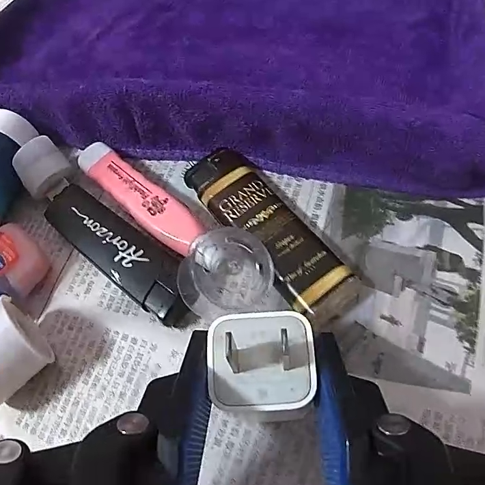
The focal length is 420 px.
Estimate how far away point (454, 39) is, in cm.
18.0
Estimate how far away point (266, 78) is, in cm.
19.5
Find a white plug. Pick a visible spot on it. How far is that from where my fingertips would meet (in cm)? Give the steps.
Where the fingertips would meet: at (267, 354), depth ≈ 12.9 cm
White plug: at (260, 357), depth ≈ 10.0 cm
Ahead = object depth - fingertip depth = 10.0 - 12.9 = -2.9 cm
Right of the fingertips ≈ -0.2 cm
Down from the fingertips ≈ -0.8 cm
Straight-line distance = sqrt(ahead^2 + right^2 + down^2) = sqrt((-2.9)^2 + (-0.2)^2 + (-0.8)^2) = 3.0 cm
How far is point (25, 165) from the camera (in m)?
0.17
